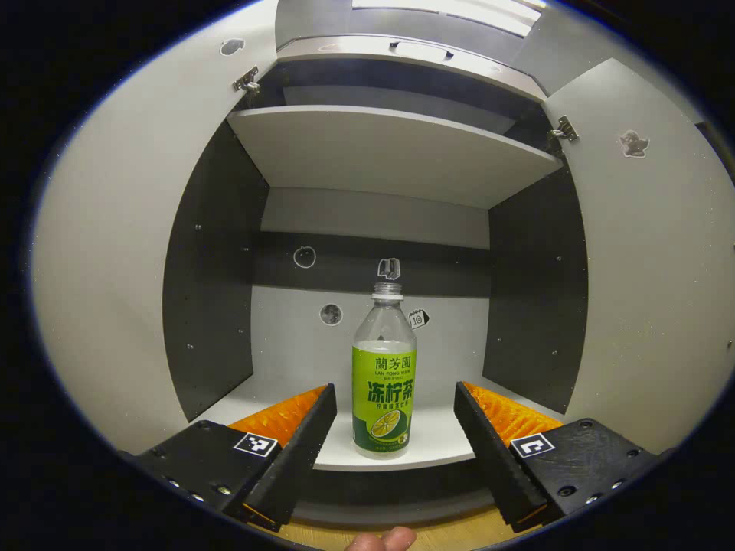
Estimate depth: the surface at (303, 165). I need it in cm. Number only.
35.5

How much distance lies between the surface at (507, 246) and the surface at (379, 383), point to point in cm? Number only.
35.9

Looking from the camera, how much further away is the surface at (439, 252) than the surface at (379, 383) in cm? Number only.
25.6

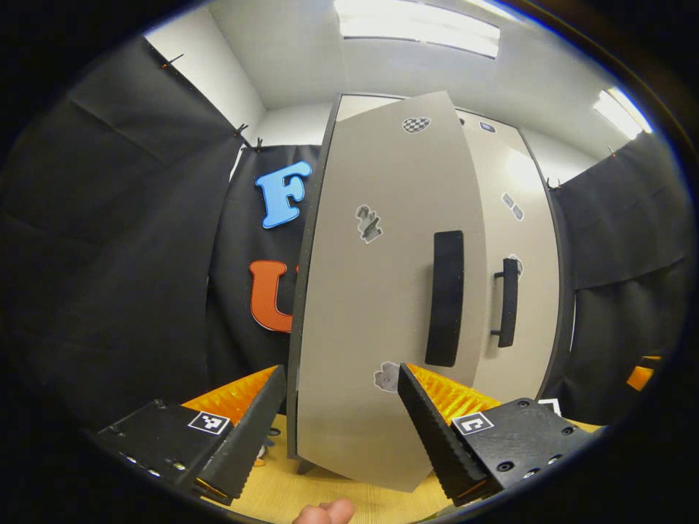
Estimate depth: the surface at (179, 311). I need it in cm. Number only.
61.7

How much distance lies between the surface at (303, 340) and the surface at (253, 154), point to point in cm? Number only.
107.4

Looking from the camera, how much further away is the surface at (253, 154) than the surface at (243, 354) in cm? Number only.
21.6

